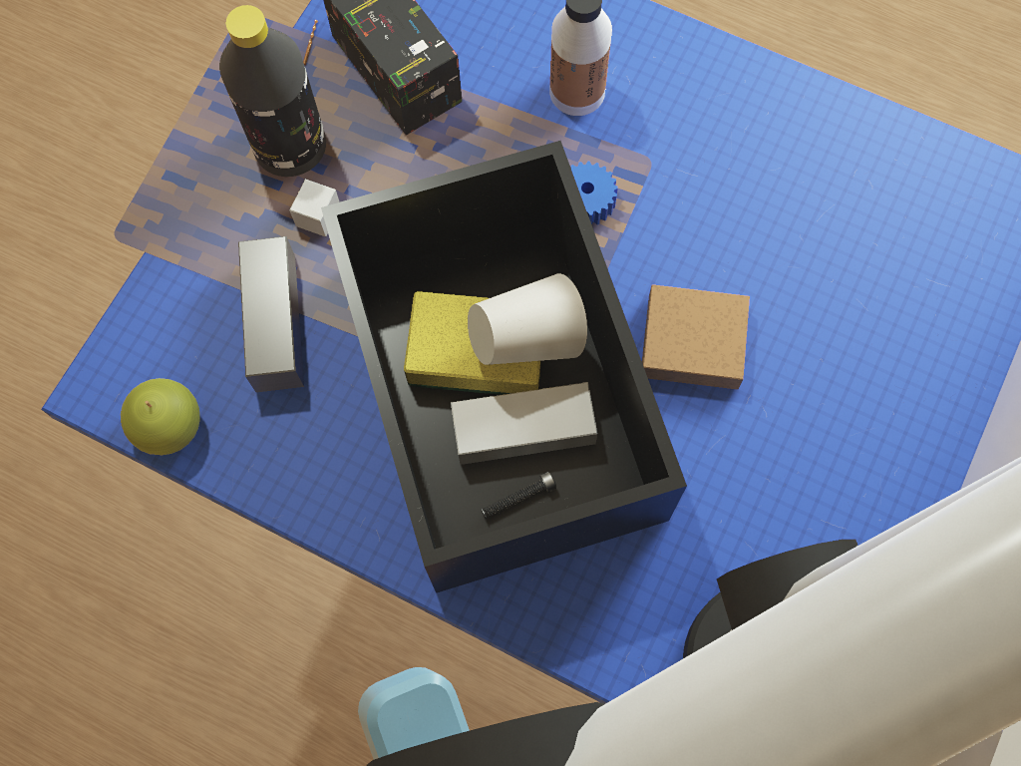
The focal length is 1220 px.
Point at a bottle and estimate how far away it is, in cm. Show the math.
Pixel: (271, 95)
Endpoints: (234, 105), (306, 75)
Size in pixels = sqrt((306 - 234)^2 + (105 - 75)^2) = 78 px
Real size ≈ 6.5 cm
Depth = focal length * real size / size in pixels = 1220 * 6.5 / 78 = 101.7 cm
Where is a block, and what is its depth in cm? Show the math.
Pixel: (523, 423)
Endpoints: (455, 433), (593, 412)
Size in pixels = sqrt((593 - 455)^2 + (433 - 412)^2) = 140 px
Real size ≈ 11.4 cm
Depth = focal length * real size / size in pixels = 1220 * 11.4 / 140 = 99.3 cm
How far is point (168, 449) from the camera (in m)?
1.00
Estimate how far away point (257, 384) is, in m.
1.03
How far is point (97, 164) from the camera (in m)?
2.09
